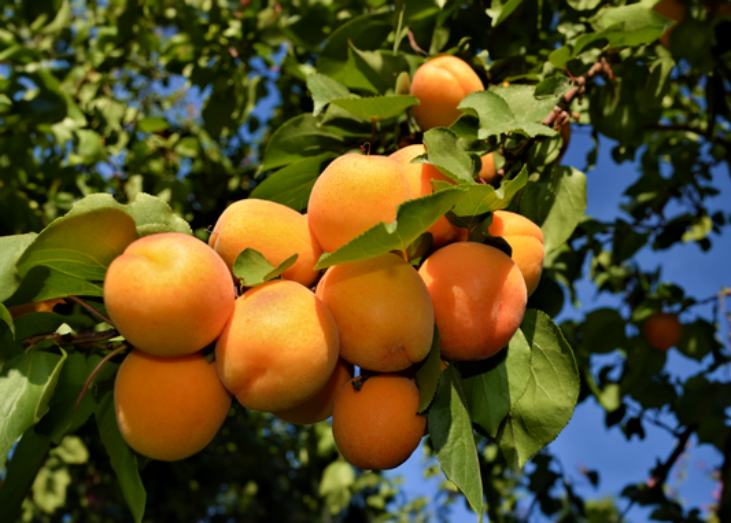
Question: In this image, is the blushing red apricot at <277, 346> narrower than 2cm?
Options: Yes | No
Answer: No

Question: Could you estimate how far the green leaf at <541, 393> is from the camera?
Options: 31.6cm | 58.2cm
Answer: 31.6cm

Question: Find the depth of the cluster of apricot at <310, 316>.
Options: 39.9cm | 27.0cm
Answer: 27.0cm

